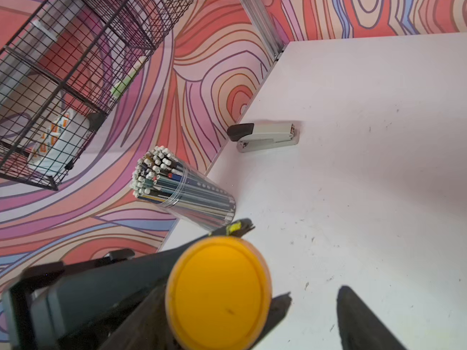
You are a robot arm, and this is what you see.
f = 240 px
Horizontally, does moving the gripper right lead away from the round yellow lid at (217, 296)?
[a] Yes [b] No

[a] Yes

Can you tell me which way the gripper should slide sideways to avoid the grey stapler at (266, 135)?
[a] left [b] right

[a] left

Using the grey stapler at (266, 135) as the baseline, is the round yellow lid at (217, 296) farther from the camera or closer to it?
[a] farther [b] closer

[b] closer

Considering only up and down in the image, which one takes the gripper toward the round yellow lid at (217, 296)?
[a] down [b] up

[b] up

